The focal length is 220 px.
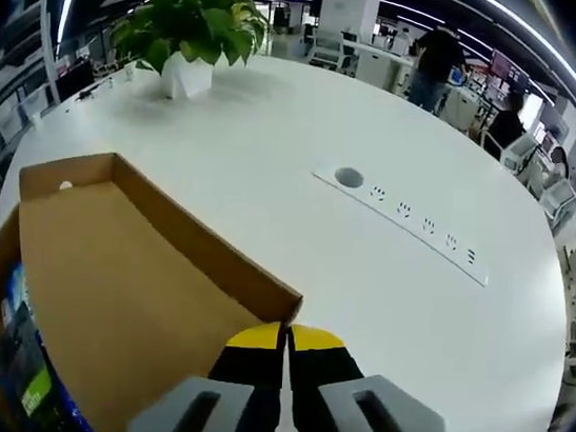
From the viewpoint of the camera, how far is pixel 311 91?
519 millimetres

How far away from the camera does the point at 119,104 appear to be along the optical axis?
1.528ft

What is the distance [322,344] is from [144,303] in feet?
0.459

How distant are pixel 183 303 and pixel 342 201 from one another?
20.6 cm

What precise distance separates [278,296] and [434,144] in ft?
1.663

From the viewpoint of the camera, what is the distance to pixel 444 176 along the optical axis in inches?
13.49

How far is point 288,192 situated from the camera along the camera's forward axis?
0.872 ft

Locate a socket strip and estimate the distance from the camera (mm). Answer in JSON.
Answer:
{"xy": [409, 222], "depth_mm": 255}

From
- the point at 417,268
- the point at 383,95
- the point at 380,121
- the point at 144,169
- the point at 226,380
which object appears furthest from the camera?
the point at 383,95

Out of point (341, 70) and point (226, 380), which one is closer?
point (226, 380)

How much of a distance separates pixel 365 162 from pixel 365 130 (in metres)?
0.121

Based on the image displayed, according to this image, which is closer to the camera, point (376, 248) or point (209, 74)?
point (376, 248)

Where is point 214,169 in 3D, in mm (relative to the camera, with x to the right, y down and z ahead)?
(-99, -64, 283)

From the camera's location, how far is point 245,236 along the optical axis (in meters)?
0.221

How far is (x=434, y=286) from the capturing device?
7.89 inches

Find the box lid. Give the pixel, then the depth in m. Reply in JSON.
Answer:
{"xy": [115, 293], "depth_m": 0.134}

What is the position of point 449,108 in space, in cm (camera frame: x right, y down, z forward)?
(188.8, -129.3, 186.6)

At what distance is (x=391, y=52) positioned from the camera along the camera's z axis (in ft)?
11.332

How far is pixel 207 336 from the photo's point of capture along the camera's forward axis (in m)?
0.135
